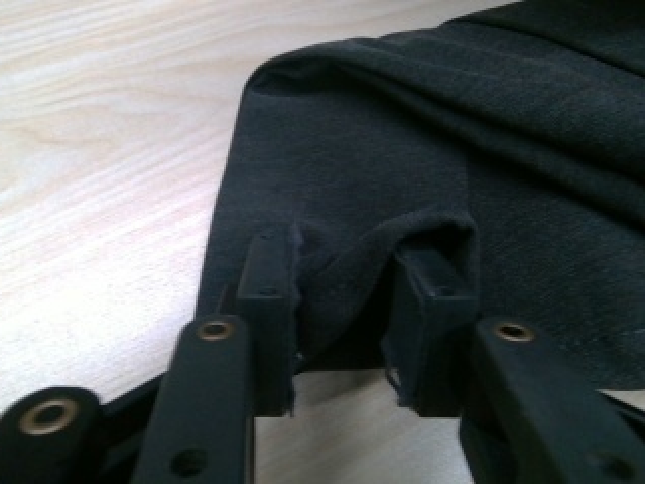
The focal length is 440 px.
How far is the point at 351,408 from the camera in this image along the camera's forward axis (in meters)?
0.115

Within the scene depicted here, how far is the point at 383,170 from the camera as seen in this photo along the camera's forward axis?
134 mm

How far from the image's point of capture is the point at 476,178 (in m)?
0.138

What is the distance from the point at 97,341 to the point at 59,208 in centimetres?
4.7

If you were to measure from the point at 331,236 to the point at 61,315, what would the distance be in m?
0.078

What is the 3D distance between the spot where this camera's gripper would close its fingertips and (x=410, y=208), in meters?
0.030

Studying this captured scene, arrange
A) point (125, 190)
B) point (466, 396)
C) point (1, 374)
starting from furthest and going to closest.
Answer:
1. point (125, 190)
2. point (1, 374)
3. point (466, 396)

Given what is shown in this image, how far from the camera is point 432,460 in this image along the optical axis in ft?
0.369

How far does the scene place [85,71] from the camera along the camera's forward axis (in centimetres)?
16.1

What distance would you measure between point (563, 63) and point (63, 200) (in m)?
0.178

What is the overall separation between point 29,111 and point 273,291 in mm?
134

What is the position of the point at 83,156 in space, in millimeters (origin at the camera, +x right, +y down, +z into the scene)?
(-81, -29, 143)

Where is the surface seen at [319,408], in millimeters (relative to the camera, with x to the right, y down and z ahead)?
(-1, 44, 114)

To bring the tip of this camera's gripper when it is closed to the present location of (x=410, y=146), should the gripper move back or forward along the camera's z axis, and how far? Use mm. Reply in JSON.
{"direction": "forward", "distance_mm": 30}

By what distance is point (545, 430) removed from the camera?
0.168ft

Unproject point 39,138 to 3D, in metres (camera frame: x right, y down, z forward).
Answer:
(-0.098, -0.036, 0.145)

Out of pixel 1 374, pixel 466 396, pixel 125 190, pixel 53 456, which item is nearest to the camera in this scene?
pixel 53 456

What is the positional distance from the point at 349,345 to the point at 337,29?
14.2 cm

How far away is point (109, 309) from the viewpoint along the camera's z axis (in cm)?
11.9

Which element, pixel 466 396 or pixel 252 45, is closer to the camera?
pixel 466 396

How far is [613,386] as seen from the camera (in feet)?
0.331

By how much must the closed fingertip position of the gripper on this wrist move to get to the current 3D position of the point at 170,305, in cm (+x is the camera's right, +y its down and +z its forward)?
(-4.7, 1.1, 0.7)

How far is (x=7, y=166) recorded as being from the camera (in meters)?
0.138

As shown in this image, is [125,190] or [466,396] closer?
[466,396]

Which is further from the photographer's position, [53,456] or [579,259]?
[579,259]

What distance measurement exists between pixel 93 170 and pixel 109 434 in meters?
0.106

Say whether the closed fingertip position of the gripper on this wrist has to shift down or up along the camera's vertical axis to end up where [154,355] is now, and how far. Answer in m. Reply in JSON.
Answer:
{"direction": "down", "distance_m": 0.024}
